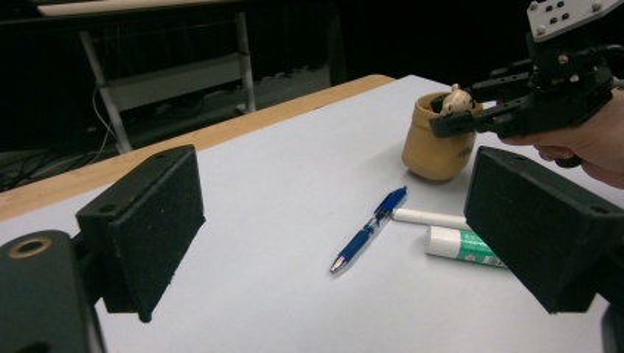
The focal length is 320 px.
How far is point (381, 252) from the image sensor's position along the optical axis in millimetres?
298

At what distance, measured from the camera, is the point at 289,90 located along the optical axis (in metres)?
2.399

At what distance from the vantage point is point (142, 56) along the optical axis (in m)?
1.823

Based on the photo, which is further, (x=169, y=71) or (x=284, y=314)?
(x=169, y=71)

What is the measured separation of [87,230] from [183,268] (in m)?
0.239

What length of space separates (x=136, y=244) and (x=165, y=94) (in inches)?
73.22

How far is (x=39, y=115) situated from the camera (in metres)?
1.428

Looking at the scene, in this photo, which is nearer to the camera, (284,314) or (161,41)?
(284,314)

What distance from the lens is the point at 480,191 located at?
3.63 inches

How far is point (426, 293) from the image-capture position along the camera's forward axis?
0.262m

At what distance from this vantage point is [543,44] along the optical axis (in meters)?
0.241

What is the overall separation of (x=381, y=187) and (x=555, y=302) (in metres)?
0.310

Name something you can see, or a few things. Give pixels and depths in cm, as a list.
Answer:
- wooden pot (437, 136): 32.8 cm

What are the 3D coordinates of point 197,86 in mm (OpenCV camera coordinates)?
(-642, -513, 1796)

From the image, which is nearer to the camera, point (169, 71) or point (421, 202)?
point (421, 202)

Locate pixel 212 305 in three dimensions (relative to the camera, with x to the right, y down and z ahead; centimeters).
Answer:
(-7.9, 10.2, 25.3)

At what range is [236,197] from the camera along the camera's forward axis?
14.30 inches

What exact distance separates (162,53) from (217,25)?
1.373ft
